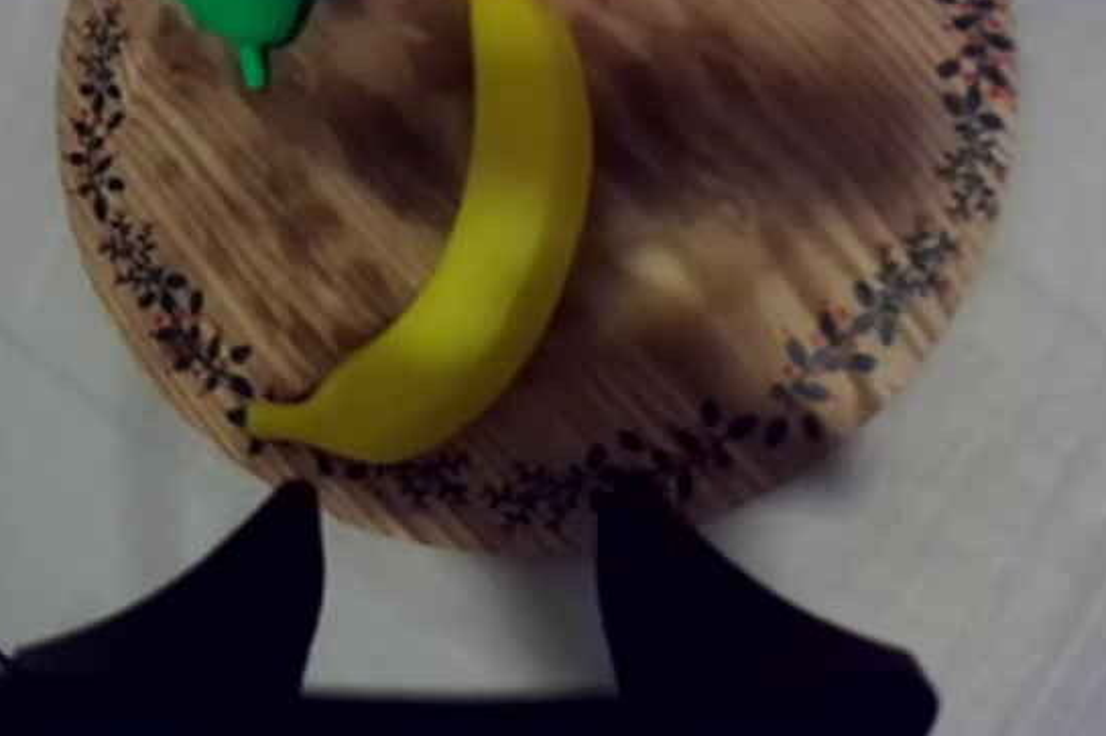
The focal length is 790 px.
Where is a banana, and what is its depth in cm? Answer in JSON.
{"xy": [503, 247], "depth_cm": 18.5}
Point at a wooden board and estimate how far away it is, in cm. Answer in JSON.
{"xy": [763, 218], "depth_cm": 20.1}
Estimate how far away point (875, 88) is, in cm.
18.8
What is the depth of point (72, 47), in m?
0.233
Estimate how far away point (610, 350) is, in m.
0.214
